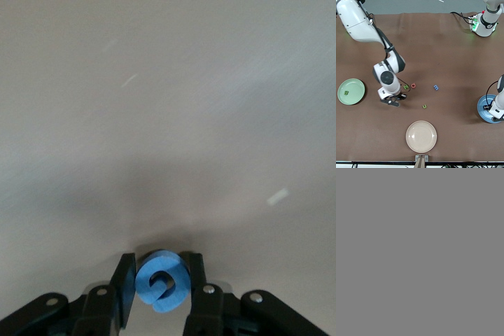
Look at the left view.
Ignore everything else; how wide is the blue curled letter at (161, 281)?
~1.1 in

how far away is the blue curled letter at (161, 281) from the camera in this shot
~5.7 in

